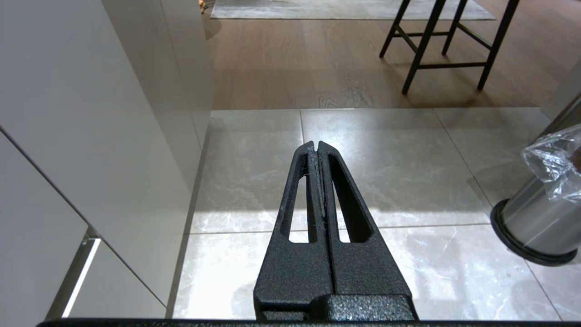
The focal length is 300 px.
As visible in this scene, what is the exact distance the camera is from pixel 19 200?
0.291 meters

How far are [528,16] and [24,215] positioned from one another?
3.079 metres

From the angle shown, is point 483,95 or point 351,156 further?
point 483,95

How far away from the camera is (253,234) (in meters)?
0.928

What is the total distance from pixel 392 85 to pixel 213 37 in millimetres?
1147

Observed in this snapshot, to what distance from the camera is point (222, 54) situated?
67.90 inches

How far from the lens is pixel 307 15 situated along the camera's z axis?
2.156 meters

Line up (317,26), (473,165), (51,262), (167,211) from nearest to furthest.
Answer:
(51,262)
(167,211)
(473,165)
(317,26)

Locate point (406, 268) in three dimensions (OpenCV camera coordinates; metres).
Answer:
(0.337, 0.291, 0.861)

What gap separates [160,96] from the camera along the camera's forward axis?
0.645 meters

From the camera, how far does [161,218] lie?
65.1cm

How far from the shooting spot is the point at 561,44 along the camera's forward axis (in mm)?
1911

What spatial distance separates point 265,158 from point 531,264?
3.022 ft

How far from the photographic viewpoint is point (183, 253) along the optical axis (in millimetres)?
877

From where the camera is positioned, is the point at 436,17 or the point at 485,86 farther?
the point at 485,86

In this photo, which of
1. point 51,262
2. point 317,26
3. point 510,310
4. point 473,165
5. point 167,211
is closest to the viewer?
point 51,262

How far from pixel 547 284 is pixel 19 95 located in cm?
120.7

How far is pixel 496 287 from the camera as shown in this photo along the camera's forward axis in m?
0.829

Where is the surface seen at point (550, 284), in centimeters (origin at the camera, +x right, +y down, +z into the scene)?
(74.1, 32.9, 83.7)

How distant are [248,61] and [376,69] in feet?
2.371

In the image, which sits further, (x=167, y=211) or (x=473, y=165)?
(x=473, y=165)

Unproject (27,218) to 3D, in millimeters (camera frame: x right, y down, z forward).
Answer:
(-270, 51, 301)

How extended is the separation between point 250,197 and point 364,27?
162.4cm
